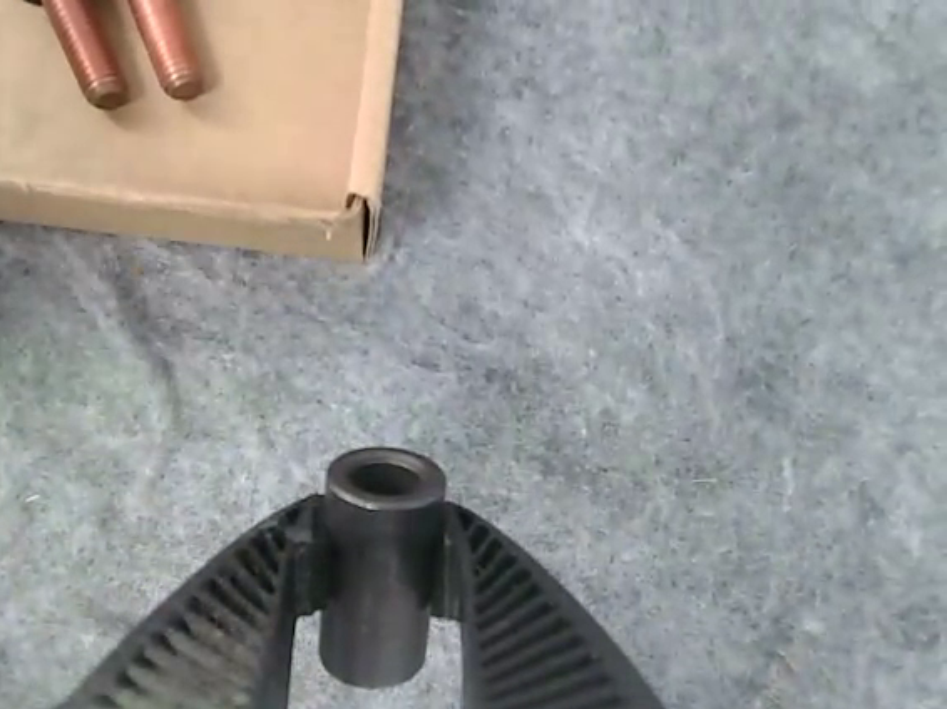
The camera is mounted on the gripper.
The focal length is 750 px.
**Whats the length of the black cylindrical sleeve at column 380, row 586
(in mm)**
It's 40 millimetres long.

**What's the grasp width for the black cylindrical sleeve at column 380, row 586? (in mm)**
Looks like 18 millimetres.

**Work out how far the black cylindrical sleeve at column 380, row 586 is from the camera's viewpoint. (in mm)**
120 millimetres from the camera.

